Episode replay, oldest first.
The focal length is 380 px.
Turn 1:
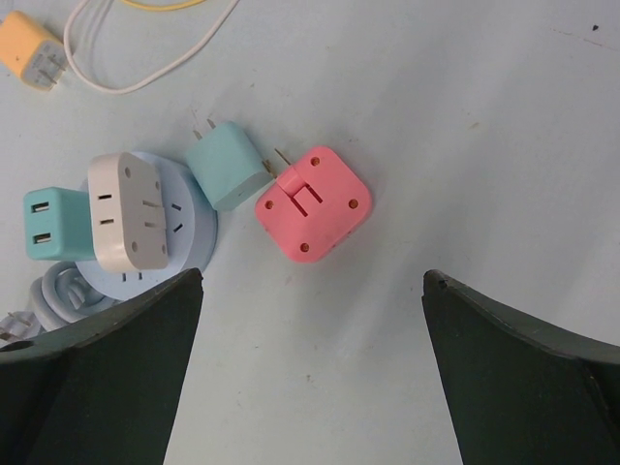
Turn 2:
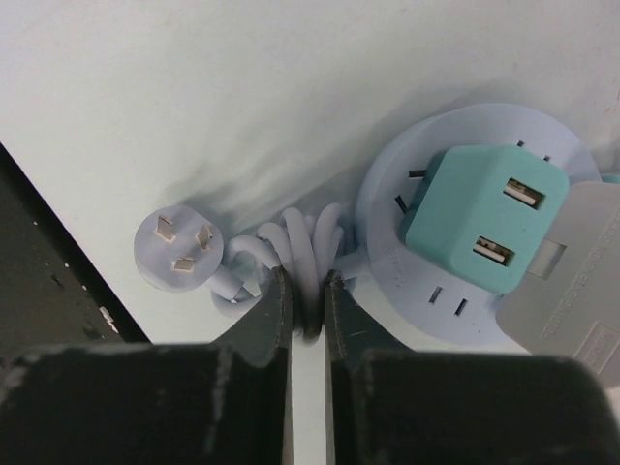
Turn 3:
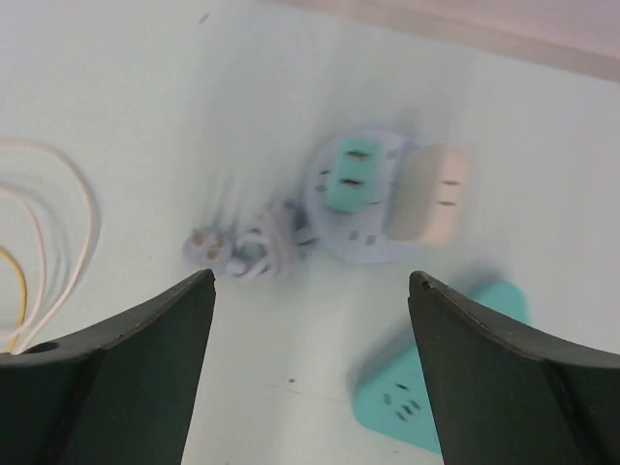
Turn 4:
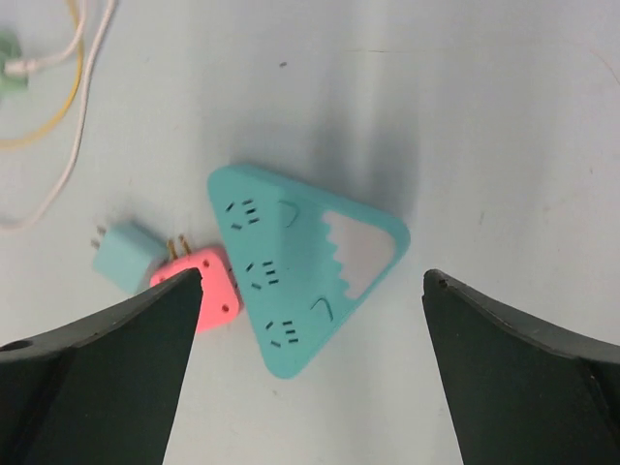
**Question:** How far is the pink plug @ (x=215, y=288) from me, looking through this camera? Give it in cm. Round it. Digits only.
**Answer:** 28

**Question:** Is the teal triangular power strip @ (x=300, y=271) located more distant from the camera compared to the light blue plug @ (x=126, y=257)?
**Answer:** No

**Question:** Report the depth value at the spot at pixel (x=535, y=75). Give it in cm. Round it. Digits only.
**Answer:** 23

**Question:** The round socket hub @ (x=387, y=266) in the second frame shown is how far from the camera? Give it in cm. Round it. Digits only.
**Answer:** 16

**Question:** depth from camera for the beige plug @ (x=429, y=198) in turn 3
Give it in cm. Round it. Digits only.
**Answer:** 24

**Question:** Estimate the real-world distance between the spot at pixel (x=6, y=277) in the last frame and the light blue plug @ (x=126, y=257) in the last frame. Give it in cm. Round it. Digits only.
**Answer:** 15

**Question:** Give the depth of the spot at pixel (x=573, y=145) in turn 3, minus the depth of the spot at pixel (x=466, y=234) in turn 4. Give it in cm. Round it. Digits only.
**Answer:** 5

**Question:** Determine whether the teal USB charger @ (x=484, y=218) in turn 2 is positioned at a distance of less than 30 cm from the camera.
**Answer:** Yes

